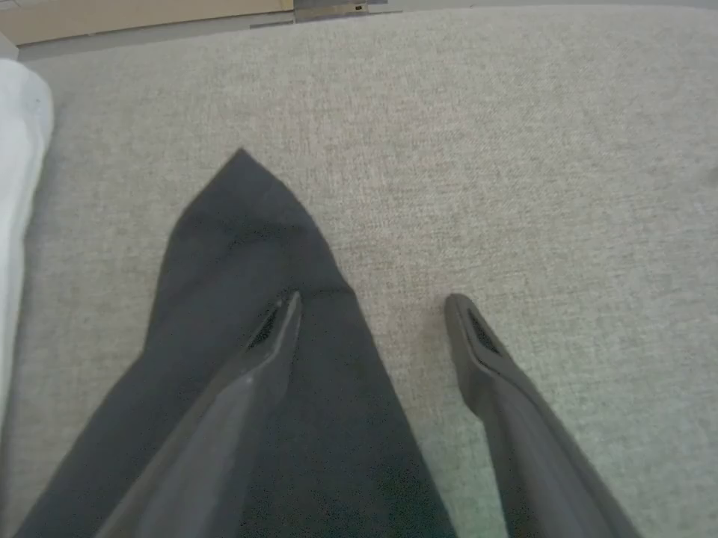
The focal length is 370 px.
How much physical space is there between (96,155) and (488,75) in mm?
131

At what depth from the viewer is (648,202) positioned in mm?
107

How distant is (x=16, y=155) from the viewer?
10.2 centimetres

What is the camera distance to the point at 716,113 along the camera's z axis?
12.1 cm

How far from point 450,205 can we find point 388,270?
1.07 inches

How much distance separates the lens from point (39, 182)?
0.357 feet

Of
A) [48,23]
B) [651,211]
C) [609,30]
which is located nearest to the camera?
[651,211]

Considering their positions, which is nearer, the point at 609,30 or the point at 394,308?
the point at 394,308

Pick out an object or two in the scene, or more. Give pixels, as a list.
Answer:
- wooden strip (135, 15)

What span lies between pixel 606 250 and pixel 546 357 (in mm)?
37

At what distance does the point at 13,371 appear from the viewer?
93mm

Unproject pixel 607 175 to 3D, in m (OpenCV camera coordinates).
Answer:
(0.076, -0.028, 0.110)

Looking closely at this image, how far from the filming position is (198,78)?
124 millimetres

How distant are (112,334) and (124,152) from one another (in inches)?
2.21

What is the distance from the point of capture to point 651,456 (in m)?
0.085

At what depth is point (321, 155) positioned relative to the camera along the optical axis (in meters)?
0.112

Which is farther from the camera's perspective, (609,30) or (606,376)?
(609,30)

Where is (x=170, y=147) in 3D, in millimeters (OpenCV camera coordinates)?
(-58, -38, 112)
